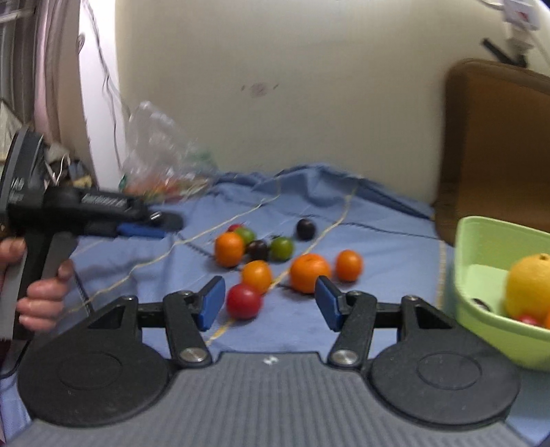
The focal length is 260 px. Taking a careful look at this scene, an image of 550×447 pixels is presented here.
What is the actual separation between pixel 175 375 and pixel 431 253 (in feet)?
1.017

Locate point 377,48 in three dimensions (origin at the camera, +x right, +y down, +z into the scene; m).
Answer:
(0.183, -0.289, 0.331)

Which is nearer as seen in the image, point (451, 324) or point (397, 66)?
point (451, 324)

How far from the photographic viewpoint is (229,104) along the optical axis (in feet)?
1.736

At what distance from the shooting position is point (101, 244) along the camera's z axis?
368 millimetres

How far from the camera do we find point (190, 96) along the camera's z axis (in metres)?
0.574

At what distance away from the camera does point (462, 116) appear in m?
0.287

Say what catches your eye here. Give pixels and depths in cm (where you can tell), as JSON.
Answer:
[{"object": "big yellow citrus", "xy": [531, 285]}, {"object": "blue cloth", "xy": [309, 206], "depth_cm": 44.5}, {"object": "light green basket", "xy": [481, 241], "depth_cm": 21.7}, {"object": "red tomato", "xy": [243, 302], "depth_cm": 20.3}, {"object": "brown cushion", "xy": [498, 138]}, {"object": "clear plastic bag", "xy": [162, 165]}]

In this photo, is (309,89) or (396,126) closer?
(396,126)

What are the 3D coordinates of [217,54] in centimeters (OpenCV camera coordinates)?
(-11.9, -37.8, 48.7)

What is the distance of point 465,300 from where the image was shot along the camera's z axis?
0.396ft

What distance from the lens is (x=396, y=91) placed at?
0.351m

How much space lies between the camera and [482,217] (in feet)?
0.706

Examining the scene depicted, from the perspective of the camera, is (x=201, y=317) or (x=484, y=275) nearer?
(x=201, y=317)

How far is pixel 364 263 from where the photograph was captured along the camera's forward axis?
268mm

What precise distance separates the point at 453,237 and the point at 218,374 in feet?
1.181

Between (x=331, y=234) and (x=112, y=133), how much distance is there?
0.820 meters

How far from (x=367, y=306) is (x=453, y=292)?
0.614 ft
